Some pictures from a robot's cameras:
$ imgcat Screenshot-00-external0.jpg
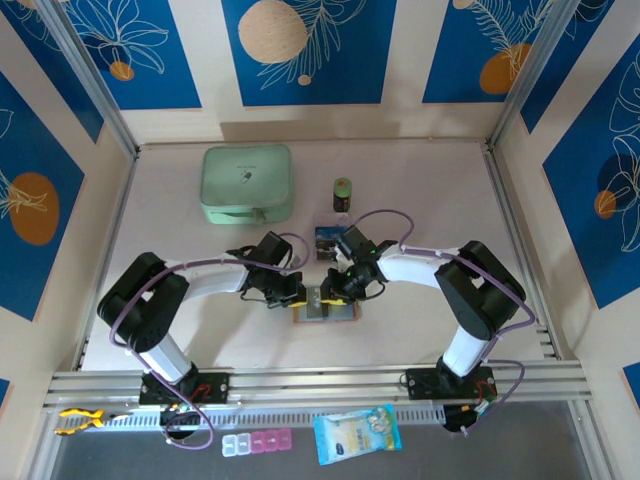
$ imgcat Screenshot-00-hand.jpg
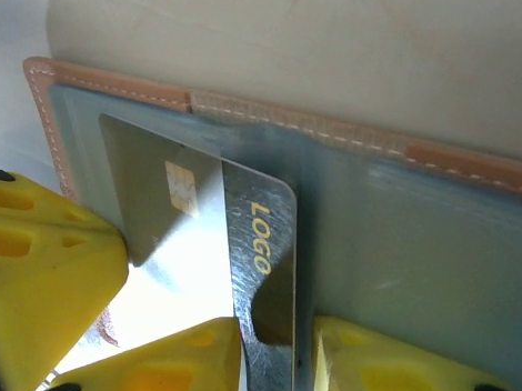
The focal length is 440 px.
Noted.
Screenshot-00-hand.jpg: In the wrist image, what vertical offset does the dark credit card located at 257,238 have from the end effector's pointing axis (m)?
Up: 0.026 m.
